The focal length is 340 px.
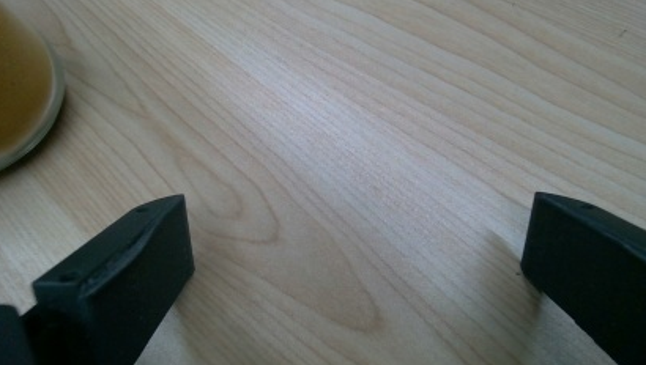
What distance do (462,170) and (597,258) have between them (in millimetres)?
69

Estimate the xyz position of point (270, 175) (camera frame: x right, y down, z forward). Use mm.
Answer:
(-21, -3, 138)

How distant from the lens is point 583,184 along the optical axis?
0.132 m

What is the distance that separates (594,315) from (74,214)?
0.165 m

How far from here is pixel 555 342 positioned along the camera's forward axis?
0.108m

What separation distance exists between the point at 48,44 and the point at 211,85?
71mm

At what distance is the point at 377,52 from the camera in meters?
0.164

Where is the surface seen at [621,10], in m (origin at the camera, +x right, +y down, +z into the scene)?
(0.152, -0.088, 0.173)

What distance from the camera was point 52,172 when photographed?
13.9cm

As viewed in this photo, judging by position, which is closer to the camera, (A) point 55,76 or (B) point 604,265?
(B) point 604,265

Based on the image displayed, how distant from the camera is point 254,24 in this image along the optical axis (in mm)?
177

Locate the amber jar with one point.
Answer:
(14,88)

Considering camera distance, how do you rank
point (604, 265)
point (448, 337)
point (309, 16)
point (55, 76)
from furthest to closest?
point (309, 16)
point (55, 76)
point (448, 337)
point (604, 265)

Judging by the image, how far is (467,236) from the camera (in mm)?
124

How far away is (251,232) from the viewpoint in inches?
5.03

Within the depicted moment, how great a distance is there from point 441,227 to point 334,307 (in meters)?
0.048

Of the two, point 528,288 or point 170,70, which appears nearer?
point 528,288

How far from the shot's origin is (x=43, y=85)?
0.444 ft
